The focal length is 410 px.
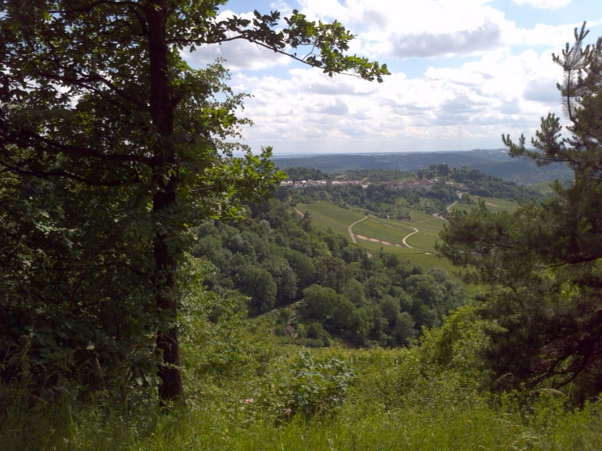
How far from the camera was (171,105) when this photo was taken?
3.93 metres

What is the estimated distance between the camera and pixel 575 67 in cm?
702

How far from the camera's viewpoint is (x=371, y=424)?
3.70m

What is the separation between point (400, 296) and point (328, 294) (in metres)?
12.0

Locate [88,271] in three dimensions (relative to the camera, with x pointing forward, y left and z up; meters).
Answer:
(3.51, 1.82, -0.39)

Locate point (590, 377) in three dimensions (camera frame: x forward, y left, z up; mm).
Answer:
(6023, -4237, -2232)

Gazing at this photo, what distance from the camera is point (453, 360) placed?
10.1m

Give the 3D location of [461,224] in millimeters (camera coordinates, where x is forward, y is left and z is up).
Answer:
(7555, -2947, 18)

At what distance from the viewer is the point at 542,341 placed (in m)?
6.59

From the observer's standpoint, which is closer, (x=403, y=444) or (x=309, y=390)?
(x=403, y=444)

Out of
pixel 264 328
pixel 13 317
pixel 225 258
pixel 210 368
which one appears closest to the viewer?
pixel 13 317

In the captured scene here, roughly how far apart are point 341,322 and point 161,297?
57446 millimetres

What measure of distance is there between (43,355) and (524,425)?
4368 millimetres

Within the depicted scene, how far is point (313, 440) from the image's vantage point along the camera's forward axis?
3.27 meters

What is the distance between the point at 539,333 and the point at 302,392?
13.9 feet

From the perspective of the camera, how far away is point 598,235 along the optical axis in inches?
221

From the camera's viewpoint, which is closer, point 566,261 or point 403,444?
point 403,444

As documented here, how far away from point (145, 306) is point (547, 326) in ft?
20.0

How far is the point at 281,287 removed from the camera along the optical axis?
69250mm

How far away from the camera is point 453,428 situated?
3.55 m

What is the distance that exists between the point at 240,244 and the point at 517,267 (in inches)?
2495

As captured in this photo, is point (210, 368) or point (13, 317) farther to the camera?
point (210, 368)

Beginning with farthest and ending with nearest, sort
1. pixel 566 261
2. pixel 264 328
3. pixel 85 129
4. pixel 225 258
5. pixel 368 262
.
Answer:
pixel 368 262, pixel 225 258, pixel 264 328, pixel 566 261, pixel 85 129
